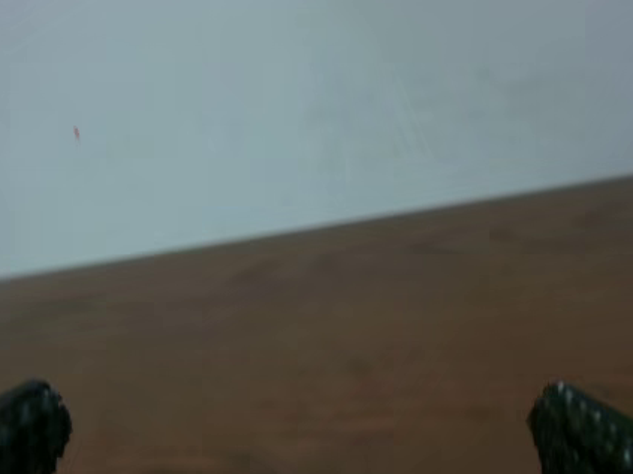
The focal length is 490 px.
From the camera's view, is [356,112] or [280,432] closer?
[280,432]

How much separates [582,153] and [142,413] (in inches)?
23.95

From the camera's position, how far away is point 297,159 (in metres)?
0.59

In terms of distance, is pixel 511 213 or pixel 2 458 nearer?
pixel 2 458

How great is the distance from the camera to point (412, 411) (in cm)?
33.6

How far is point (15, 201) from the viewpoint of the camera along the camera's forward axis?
1.859 ft

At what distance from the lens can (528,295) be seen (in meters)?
0.44

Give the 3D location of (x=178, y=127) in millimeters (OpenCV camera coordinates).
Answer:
(-160, -127, 560)

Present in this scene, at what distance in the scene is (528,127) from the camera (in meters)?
0.62

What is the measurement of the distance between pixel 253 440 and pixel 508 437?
0.17 meters

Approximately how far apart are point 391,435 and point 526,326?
0.524 ft

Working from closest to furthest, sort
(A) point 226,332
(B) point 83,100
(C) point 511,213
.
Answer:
(A) point 226,332, (B) point 83,100, (C) point 511,213

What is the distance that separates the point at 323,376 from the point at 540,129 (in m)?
0.45

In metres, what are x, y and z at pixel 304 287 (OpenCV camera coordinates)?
(-0.013, 0.052, 0.500)

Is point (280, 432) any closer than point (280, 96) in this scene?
Yes

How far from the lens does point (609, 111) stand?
24.70 inches

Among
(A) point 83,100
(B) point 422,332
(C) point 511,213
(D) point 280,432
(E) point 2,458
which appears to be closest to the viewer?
(E) point 2,458

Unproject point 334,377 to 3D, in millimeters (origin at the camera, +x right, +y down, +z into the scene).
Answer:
(14, 108, 375)

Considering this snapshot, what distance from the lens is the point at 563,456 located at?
8.7cm

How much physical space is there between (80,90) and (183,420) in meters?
0.38

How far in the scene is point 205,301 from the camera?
1.634ft

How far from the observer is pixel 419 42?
0.56 meters

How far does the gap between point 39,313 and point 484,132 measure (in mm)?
562
